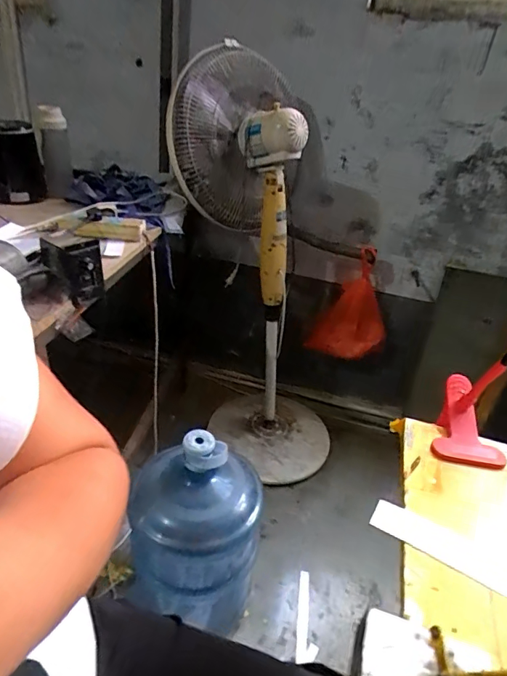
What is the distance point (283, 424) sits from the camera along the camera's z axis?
4.705 feet

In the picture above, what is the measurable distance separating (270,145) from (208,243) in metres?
0.526

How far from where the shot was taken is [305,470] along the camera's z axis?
52.54 inches

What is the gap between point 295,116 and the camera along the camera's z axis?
40.89 inches

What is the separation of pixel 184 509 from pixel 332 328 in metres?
0.852

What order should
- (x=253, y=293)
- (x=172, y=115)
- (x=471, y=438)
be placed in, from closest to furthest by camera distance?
(x=471, y=438) → (x=172, y=115) → (x=253, y=293)

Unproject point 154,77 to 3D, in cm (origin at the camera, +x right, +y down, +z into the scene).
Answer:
(-28.7, -75.4, 130.8)

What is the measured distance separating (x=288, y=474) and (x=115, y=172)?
959 millimetres

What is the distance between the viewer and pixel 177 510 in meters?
0.800

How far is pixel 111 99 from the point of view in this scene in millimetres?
1405

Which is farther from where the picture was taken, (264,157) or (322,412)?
(322,412)

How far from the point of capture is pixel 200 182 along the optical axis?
1.076m

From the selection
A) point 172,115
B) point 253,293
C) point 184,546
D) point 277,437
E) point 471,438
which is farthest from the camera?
point 253,293

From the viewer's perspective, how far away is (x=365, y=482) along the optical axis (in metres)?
1.318

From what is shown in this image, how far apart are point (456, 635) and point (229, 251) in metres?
1.299

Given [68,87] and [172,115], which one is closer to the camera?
[172,115]

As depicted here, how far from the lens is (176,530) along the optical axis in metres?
0.790

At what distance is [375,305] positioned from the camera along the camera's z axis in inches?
56.67

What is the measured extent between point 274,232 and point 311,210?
0.237m

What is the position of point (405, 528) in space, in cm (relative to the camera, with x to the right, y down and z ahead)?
(13.0, 16.3, 38.6)

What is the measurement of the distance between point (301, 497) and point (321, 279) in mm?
692

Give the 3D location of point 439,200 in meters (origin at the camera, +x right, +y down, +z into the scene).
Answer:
(0.504, -0.372, 1.220)

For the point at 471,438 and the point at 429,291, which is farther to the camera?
the point at 429,291
